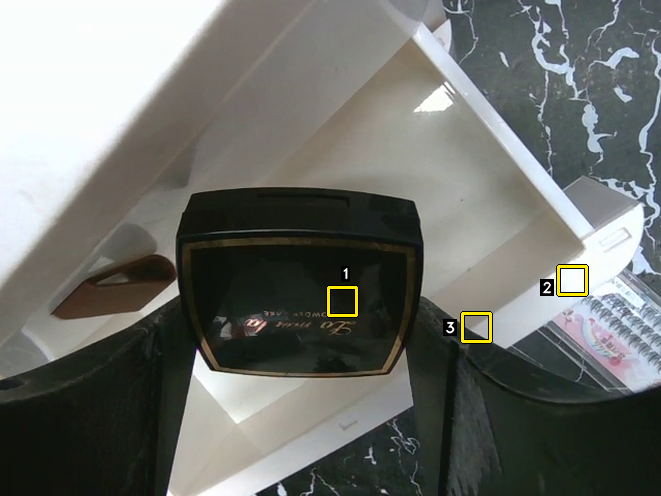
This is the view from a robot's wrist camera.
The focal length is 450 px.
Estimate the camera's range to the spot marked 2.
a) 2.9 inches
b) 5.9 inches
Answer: b) 5.9 inches
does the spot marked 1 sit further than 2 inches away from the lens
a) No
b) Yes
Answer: b) Yes
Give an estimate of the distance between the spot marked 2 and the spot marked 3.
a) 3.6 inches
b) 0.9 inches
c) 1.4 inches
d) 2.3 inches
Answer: c) 1.4 inches
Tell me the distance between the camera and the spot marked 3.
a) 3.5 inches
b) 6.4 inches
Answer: b) 6.4 inches
